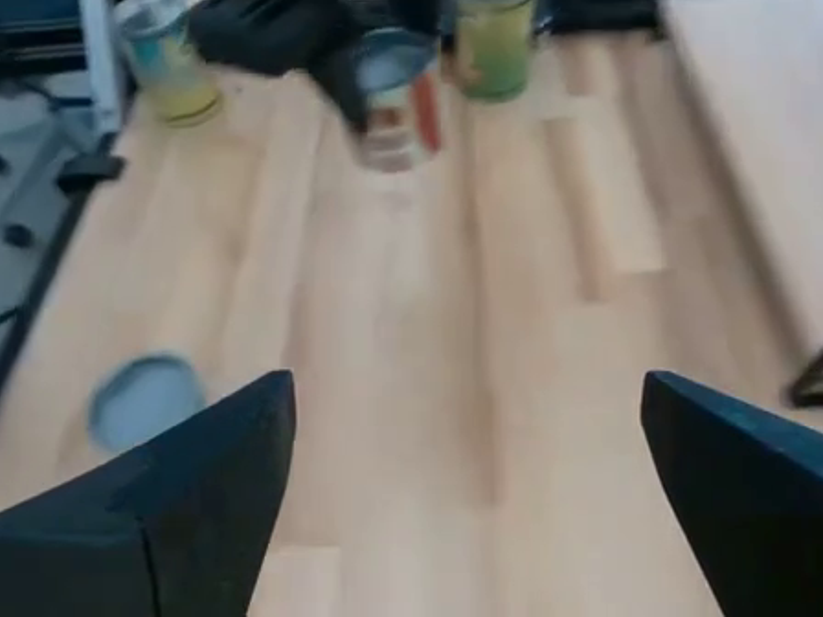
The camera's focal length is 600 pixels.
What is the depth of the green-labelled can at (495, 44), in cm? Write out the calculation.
True span ≈ 6.8 cm
Endpoints: (456, 44), (533, 44)
Apparent span = 533 - 456 = 77 px
Depth = focal length * true span / apparent span = 600 * 6.8 / 77 = 53.0 cm
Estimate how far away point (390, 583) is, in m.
0.322
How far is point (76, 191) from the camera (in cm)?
52.8
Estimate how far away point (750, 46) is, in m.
0.505
